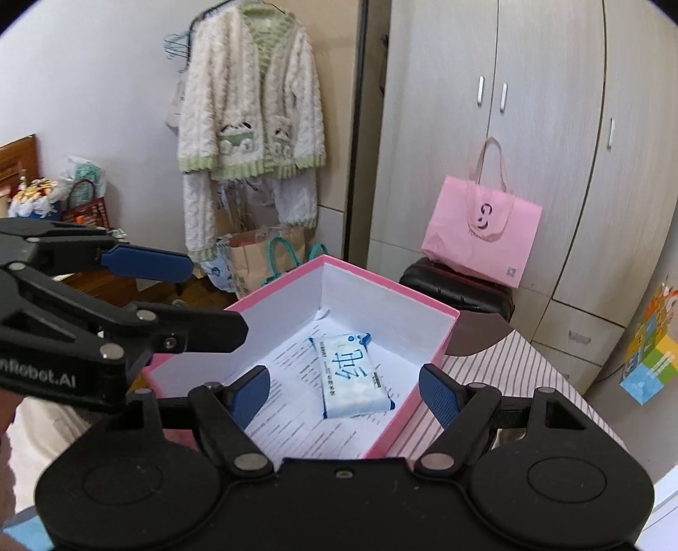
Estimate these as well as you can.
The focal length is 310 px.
Seen from the camera, which is farther off, the point at (125, 98) or the point at (350, 372)?
It's the point at (125, 98).
Tell me the distance from the viewpoint to the point at (391, 446). Roughly is fine.
It's roughly 314 millimetres from the lens.
Camera-to-point at (309, 241) range? Roughly is fine.
About 1430 millimetres from the camera.
